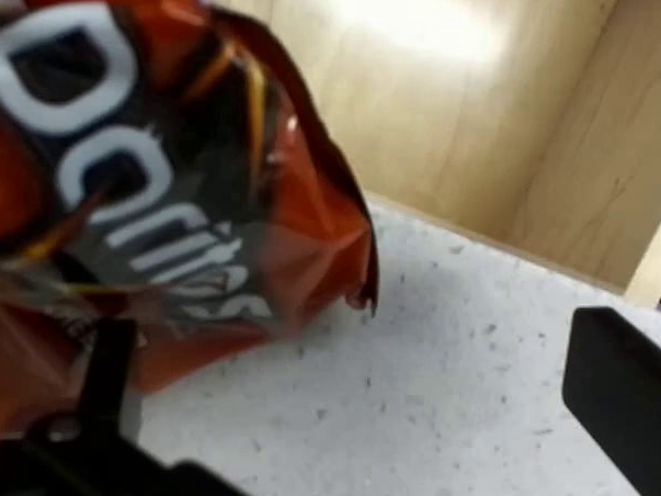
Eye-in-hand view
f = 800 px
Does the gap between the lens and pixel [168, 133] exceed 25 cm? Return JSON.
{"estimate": false}
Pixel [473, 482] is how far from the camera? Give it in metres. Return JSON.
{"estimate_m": 0.213}
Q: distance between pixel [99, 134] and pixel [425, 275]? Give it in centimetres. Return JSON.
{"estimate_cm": 10.4}
